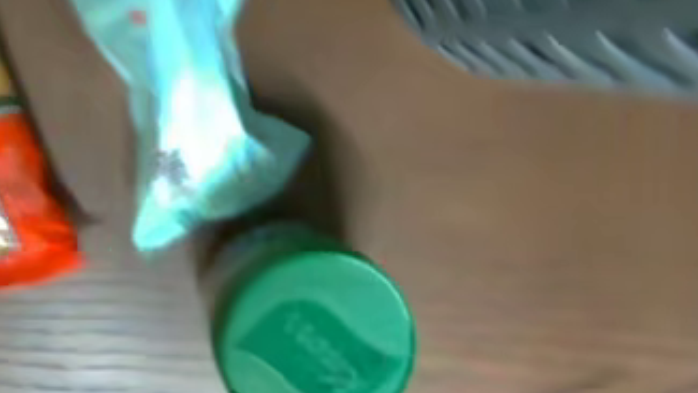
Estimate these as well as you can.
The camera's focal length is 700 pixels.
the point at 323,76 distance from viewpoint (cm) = 29.9
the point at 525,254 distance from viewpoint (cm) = 33.4
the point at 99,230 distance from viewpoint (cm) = 28.0
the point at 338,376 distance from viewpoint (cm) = 22.6
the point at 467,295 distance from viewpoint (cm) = 32.8
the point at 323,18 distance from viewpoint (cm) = 29.7
